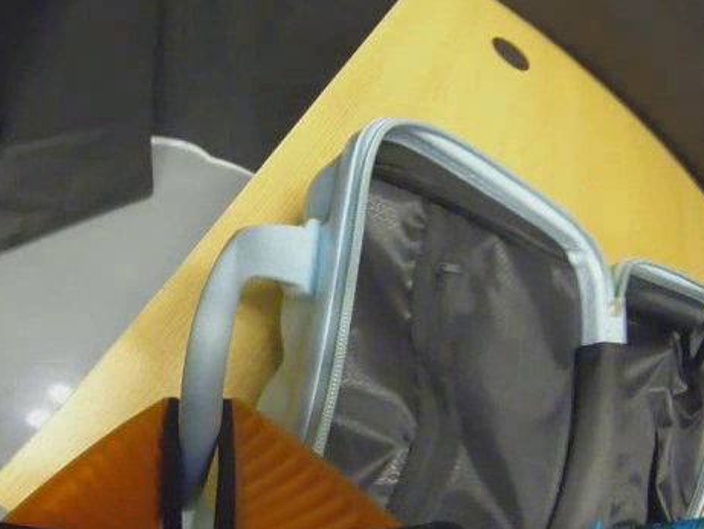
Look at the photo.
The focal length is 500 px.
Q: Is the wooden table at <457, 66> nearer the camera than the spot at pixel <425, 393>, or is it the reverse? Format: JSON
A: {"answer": "spot at pixel <425, 393>"}
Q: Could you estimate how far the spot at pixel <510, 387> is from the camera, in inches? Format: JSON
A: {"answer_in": 10.1}
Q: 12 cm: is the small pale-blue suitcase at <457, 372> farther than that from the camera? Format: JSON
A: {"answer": true}
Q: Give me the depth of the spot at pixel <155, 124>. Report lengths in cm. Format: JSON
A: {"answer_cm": 95.8}
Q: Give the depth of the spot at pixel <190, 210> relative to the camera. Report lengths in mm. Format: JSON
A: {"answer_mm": 974}
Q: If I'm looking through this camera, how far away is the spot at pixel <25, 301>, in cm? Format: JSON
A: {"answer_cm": 74.9}
